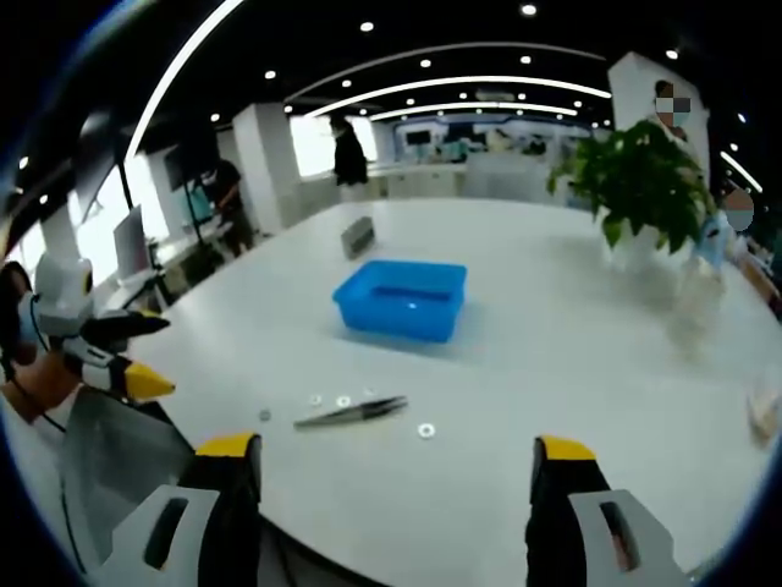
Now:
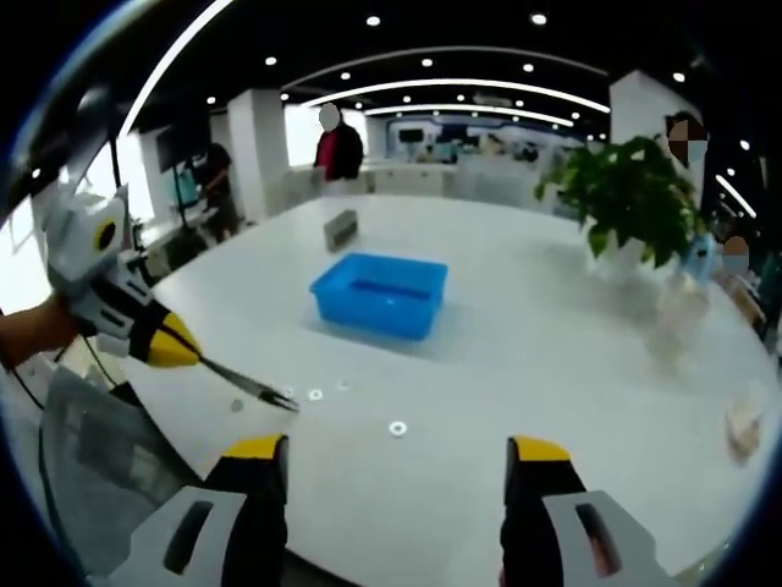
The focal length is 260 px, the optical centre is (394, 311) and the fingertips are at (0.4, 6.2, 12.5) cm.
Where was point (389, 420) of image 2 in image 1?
[417, 422]
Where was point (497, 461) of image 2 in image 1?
[523, 458]
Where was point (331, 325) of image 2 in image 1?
[355, 333]
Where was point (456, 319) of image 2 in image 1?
[477, 319]
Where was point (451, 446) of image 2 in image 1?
[478, 446]
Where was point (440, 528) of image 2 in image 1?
[468, 527]
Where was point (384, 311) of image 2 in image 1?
[406, 315]
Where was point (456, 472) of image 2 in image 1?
[483, 471]
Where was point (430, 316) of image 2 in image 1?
[452, 317]
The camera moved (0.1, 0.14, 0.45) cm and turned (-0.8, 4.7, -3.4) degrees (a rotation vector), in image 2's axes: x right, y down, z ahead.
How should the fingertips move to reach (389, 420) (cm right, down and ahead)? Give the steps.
Same point in image 1: (417, 422)
Lens distortion: small
Corrected for the turn = (417, 422) rotated by (0.8, -4.7, 3.4) degrees = (389, 418)
Shift in y = 418 - 420 = -2 px, too small to triangulate
Depth by eye: about 23.8 cm
Right of the camera: about -0.5 cm
Down from the camera: about 10.6 cm
From the fingertips = (right, down, depth) - fingertips = (-0.5, 10.6, 23.8) - (0.4, 6.2, 12.5) = (-0.9, 4.4, 11.3) cm
Between the fingers? no
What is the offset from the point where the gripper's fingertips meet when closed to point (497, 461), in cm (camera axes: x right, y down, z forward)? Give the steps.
Same point in image 1: (523, 458)
Lens distortion: too large to triangulate
Depth by eye: about 19.2 cm
Right of the camera: about 9.3 cm
Down from the camera: about 13.6 cm
From the fingertips = (right, down, depth) - fingertips = (9.3, 13.6, 19.2) - (0.4, 6.2, 12.5) = (8.9, 7.4, 6.7) cm
Between the fingers? no
